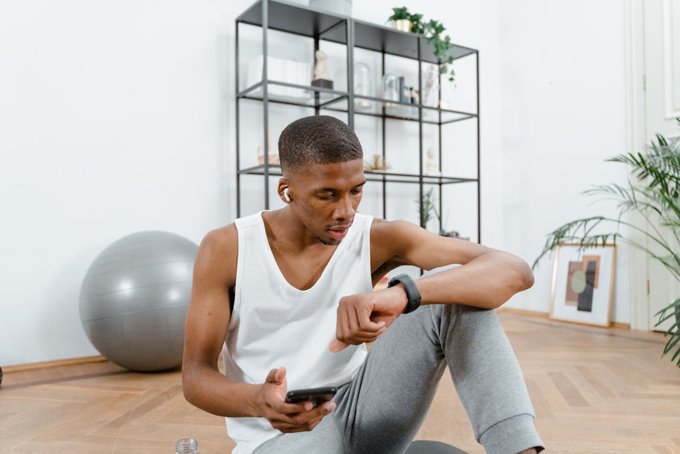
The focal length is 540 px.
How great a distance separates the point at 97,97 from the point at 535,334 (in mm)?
3045

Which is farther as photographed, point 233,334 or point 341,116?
point 341,116

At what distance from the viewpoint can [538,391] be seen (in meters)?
2.29

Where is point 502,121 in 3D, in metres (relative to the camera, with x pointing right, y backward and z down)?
(1.43, -4.79, -0.92)

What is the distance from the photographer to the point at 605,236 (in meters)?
3.50

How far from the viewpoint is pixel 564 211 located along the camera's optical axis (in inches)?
165

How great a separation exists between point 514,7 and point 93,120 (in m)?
3.57

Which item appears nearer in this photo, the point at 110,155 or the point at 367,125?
the point at 110,155

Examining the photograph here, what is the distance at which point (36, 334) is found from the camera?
2.88m

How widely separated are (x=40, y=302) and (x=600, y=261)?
3.63m

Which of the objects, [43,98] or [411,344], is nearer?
[411,344]

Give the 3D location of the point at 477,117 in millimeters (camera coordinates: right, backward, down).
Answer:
(1087, -4316, -869)

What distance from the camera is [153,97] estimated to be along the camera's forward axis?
321cm

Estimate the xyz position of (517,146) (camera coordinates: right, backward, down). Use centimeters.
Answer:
(151, -463, -69)

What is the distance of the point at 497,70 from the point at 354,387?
4.25m

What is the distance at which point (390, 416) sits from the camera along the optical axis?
3.75 feet

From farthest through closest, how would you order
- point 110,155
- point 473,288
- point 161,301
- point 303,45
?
point 303,45 > point 110,155 > point 161,301 > point 473,288

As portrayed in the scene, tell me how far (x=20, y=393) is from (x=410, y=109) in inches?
119

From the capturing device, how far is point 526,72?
456 centimetres

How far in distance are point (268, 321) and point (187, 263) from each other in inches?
64.4

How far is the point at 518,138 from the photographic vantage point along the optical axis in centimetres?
461

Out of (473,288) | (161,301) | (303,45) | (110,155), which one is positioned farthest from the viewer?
(303,45)

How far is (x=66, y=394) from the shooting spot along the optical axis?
7.73 feet
